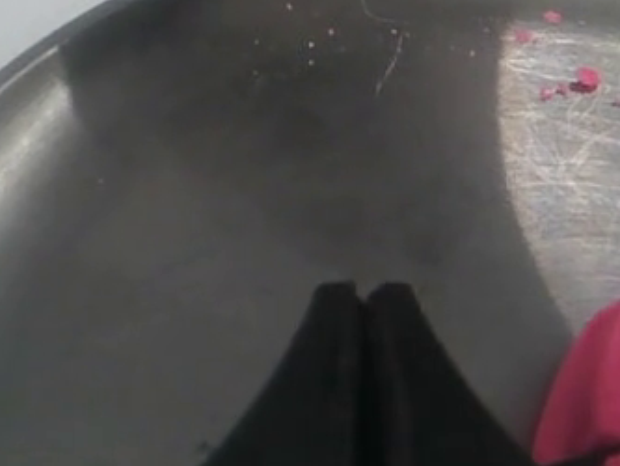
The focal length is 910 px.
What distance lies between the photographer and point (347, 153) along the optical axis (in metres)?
0.181

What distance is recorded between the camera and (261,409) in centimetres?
8.9

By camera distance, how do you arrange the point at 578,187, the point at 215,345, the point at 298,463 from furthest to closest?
the point at 578,187 > the point at 215,345 > the point at 298,463

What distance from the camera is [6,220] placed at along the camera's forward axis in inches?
6.15

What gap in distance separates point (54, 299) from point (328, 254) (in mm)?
47

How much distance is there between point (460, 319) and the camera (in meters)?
0.164

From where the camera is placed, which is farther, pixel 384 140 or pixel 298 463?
pixel 384 140

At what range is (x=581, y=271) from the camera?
0.172 meters

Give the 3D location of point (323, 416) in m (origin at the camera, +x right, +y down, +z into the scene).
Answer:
(0.001, 0.016, 0.087)

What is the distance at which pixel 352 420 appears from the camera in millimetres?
87

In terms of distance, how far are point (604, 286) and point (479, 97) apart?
4.8cm

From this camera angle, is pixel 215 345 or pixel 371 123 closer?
pixel 215 345

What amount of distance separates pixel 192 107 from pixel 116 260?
0.034 metres

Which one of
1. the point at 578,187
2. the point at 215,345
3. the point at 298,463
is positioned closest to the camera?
the point at 298,463

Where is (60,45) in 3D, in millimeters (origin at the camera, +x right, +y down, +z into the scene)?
(-45, -34, 165)

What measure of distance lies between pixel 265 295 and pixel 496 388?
0.138ft

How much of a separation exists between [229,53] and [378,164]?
3.8 cm

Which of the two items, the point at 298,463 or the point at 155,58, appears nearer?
the point at 298,463

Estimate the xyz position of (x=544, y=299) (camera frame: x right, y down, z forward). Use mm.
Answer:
(43, 12, 168)

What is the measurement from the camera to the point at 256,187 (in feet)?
0.572

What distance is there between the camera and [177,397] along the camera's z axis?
152 mm

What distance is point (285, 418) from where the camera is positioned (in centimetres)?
8.7

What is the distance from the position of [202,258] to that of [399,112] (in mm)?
52
